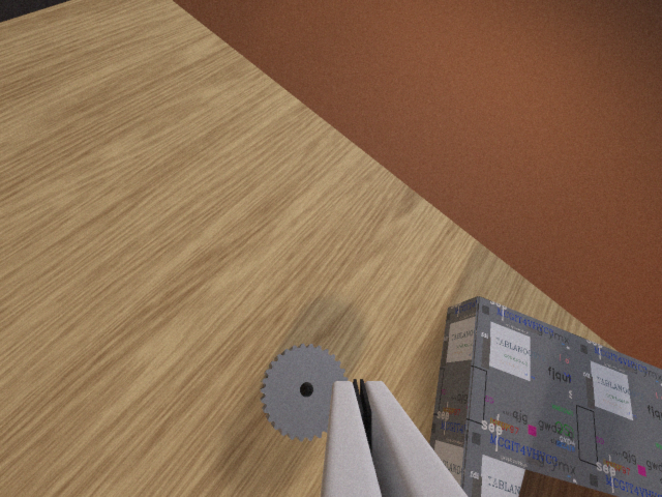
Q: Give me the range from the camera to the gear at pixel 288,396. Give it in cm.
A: Around 15.6 centimeters
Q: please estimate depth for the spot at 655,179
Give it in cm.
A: Around 151.1 centimeters
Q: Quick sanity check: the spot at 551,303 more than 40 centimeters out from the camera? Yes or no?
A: No
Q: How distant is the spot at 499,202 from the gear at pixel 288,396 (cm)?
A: Around 125.4 centimeters
